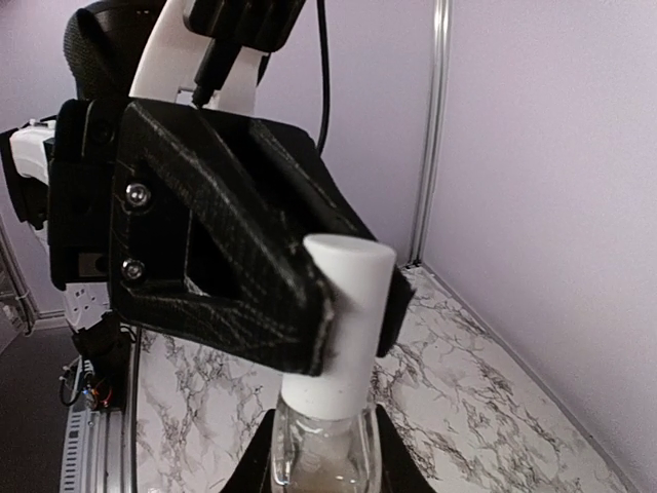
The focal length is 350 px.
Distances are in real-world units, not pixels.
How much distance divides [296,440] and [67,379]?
706mm

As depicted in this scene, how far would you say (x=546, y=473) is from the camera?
38.9cm

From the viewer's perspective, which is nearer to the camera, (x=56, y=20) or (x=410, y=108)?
(x=56, y=20)

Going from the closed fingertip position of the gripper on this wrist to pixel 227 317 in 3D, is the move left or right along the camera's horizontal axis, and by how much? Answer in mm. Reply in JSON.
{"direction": "left", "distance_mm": 20}

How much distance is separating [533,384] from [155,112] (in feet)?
2.348

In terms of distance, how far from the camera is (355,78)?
700mm

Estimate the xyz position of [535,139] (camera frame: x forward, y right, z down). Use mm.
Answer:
(545, 395, -190)

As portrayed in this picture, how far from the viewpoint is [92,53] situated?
0.133 m

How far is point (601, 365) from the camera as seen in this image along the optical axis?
1.454 feet

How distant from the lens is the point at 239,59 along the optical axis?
120mm

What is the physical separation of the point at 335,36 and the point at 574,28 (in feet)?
1.517

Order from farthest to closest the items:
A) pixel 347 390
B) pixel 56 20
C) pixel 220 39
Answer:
pixel 56 20, pixel 220 39, pixel 347 390

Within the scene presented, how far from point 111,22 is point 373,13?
2.219 feet

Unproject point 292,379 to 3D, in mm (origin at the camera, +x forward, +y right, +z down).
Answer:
(65, -5, 26)

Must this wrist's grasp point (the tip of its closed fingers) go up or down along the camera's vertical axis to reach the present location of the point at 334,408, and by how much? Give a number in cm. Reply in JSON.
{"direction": "up", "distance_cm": 2.0}

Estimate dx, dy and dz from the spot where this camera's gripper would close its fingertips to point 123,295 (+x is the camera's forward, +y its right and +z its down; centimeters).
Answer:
(0.4, -6.2, -3.6)

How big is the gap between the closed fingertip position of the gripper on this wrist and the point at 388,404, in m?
0.510

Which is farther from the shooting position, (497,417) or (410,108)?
(410,108)

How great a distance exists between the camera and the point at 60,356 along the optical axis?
0.577m

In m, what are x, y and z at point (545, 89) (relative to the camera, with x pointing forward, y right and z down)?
(0.498, 0.401, -0.271)

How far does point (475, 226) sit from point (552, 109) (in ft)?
1.042

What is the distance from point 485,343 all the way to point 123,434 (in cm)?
69.8

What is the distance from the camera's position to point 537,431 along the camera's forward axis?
46.0 centimetres

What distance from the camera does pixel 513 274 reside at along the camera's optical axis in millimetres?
641

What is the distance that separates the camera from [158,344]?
2.110ft

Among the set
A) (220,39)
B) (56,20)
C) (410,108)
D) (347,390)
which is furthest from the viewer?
(410,108)

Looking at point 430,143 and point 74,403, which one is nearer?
point 74,403
